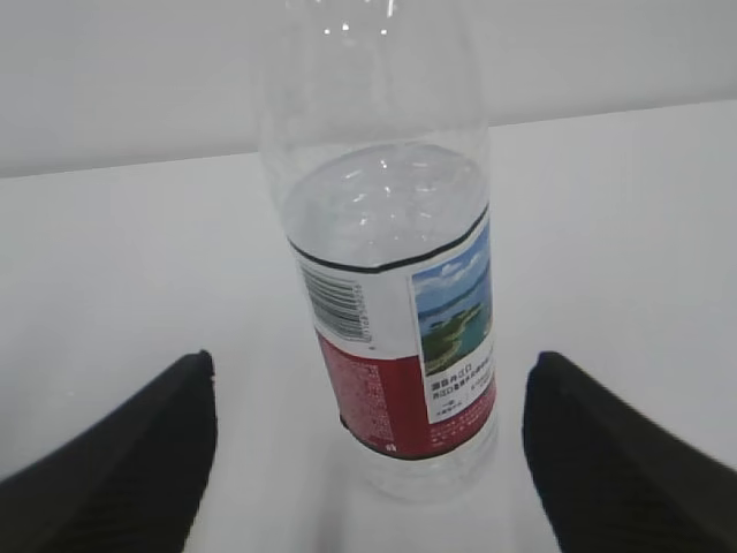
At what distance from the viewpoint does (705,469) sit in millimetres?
74

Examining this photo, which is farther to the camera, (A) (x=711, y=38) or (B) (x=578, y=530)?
(A) (x=711, y=38)

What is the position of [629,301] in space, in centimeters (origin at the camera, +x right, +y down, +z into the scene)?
(13.1, 2.3, 28.9)

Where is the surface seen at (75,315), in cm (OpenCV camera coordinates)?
(-18.0, 3.6, 34.7)

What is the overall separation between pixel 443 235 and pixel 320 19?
0.322 meters

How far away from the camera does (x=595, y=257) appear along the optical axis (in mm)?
317

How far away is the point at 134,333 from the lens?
327 mm

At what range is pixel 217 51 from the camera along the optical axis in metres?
0.436

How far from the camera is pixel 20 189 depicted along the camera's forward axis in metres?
0.489

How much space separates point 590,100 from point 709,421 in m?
0.288

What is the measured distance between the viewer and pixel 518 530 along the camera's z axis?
210mm

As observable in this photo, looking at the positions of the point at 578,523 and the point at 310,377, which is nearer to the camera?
the point at 578,523

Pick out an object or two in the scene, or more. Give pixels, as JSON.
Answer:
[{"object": "Nongfu Spring water bottle", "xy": [392, 277]}]

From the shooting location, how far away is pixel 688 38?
0.412 meters

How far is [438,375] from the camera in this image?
0.177 metres

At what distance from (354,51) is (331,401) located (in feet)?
0.906

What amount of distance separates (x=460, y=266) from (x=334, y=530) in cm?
12.9

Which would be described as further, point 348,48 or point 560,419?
point 348,48
